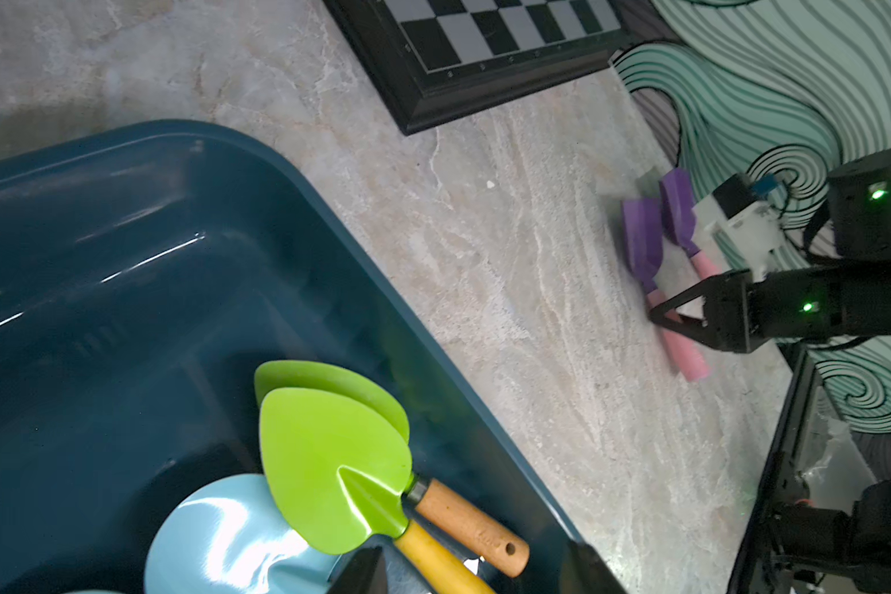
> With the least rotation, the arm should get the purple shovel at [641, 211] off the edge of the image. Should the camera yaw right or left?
left
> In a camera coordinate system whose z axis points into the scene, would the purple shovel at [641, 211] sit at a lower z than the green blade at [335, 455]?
no
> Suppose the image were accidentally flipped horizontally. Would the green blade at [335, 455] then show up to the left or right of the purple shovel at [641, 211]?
right
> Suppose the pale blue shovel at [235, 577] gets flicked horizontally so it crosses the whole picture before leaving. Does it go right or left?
right
